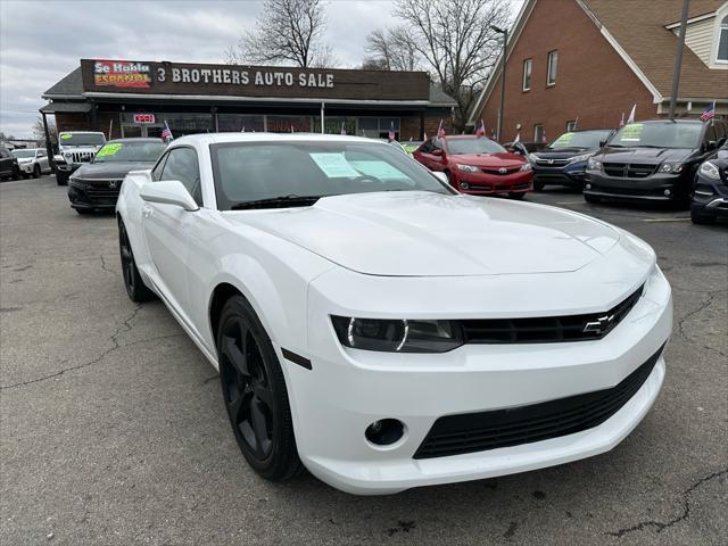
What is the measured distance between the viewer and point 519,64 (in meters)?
27.9

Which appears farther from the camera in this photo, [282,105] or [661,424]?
[282,105]

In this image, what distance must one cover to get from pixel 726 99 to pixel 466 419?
23.5 meters

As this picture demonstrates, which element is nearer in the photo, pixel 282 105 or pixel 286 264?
pixel 286 264

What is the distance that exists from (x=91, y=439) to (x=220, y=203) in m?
1.31

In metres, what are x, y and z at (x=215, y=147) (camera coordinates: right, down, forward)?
(-0.88, -0.74, 3.12)

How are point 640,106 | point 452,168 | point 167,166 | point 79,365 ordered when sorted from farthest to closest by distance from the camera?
1. point 640,106
2. point 452,168
3. point 167,166
4. point 79,365

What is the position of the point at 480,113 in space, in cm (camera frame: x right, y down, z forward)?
(697, -956, 3158)

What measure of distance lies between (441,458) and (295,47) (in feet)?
155

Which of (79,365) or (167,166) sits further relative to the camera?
(167,166)

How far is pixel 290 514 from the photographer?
2.01 meters

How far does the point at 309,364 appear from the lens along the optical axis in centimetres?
169

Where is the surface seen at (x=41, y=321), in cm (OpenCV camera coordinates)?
(-261, 39, 427)

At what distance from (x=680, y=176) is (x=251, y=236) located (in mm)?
9202

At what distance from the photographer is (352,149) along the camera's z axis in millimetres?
3510

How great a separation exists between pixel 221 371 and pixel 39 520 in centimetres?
87

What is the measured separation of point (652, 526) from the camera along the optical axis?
193 centimetres

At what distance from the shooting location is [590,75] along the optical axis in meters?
22.4

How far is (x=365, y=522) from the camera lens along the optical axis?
6.48 ft

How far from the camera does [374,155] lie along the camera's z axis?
358 cm

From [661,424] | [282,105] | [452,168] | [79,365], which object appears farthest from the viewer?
[282,105]

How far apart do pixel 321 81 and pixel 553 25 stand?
37.1ft

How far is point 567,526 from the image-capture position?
194 cm
